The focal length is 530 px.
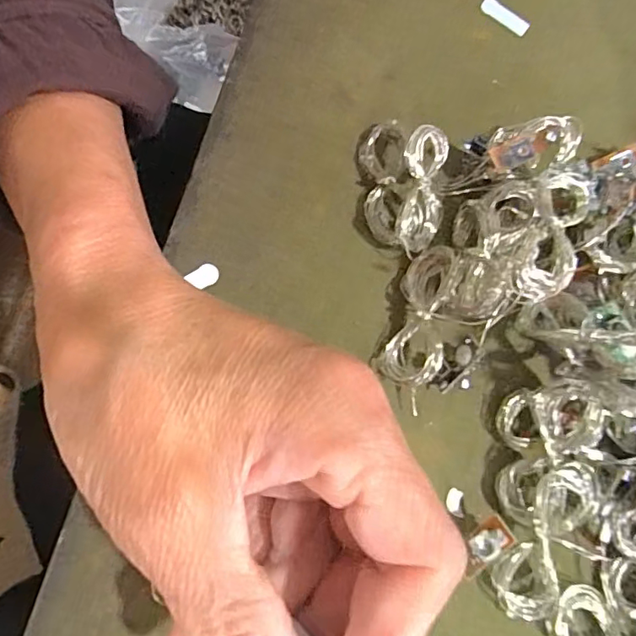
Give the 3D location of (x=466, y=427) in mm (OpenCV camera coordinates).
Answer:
(54, 38, 199)

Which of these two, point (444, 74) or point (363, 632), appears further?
point (444, 74)

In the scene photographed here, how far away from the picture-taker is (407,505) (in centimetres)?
12.6

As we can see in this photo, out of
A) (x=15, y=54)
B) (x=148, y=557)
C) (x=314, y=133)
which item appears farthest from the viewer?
(x=314, y=133)

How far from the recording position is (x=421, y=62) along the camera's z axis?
0.218 meters

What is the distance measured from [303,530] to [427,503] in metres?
0.045

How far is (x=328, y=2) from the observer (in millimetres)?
218

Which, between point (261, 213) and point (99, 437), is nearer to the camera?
point (99, 437)

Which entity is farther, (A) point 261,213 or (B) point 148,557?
(A) point 261,213

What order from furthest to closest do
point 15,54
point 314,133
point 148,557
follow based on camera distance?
1. point 314,133
2. point 15,54
3. point 148,557

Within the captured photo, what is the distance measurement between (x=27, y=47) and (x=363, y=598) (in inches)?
7.74

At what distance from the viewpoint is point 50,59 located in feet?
0.568

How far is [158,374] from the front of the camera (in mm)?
126

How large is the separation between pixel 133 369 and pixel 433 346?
0.105 meters

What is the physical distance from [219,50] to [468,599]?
0.657 metres

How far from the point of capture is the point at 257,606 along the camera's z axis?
4.88 inches

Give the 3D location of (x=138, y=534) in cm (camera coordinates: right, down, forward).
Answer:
(-3.8, 4.5, 11.8)

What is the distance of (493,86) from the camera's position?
0.218 m

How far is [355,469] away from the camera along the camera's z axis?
123 mm

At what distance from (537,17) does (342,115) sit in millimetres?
100

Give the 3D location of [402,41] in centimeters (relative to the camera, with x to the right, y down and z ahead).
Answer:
(3.6, -11.9, 21.7)

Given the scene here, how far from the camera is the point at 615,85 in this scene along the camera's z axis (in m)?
0.222

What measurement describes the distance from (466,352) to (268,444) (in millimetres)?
87
